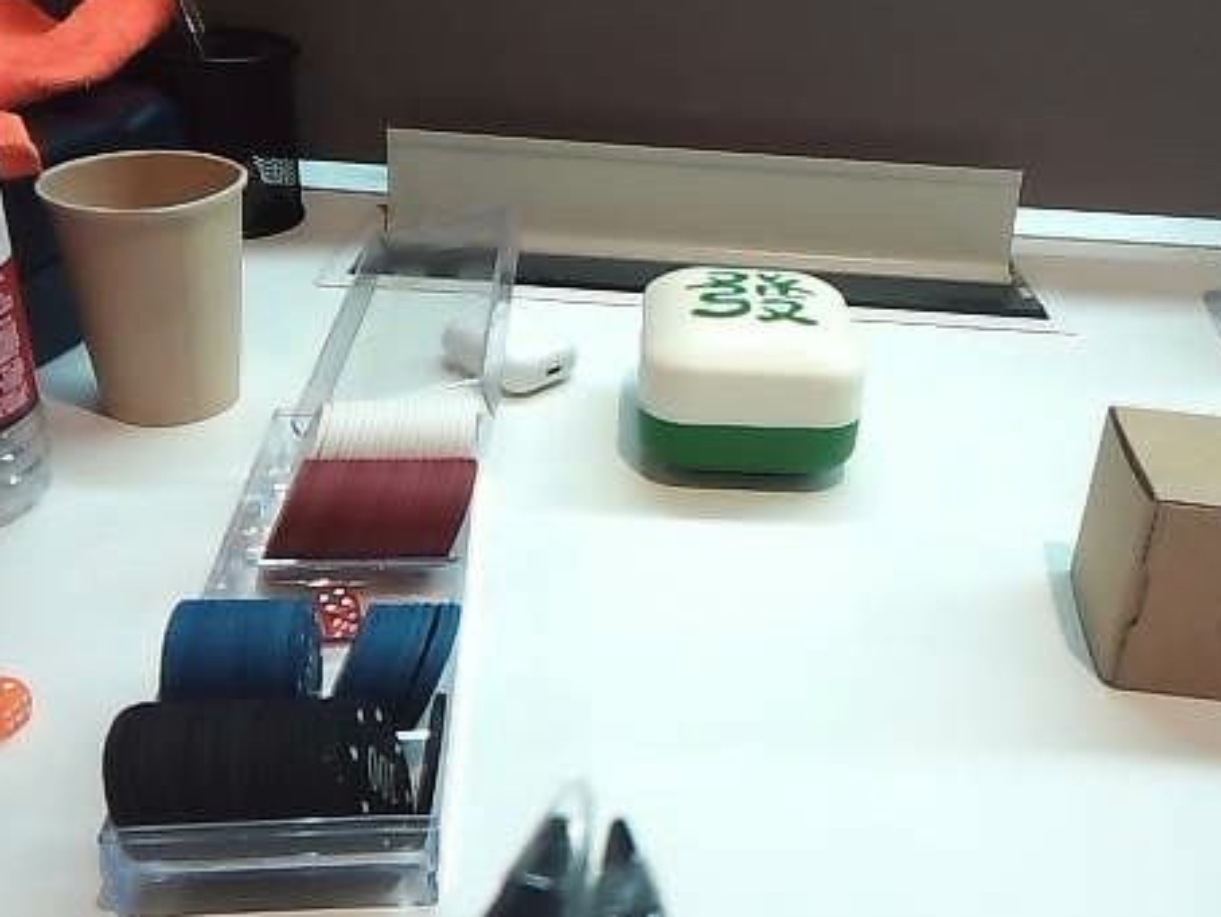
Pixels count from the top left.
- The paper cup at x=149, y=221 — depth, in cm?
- I'd say 44.2 cm.
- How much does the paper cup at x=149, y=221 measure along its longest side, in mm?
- Around 108 mm, longest side.
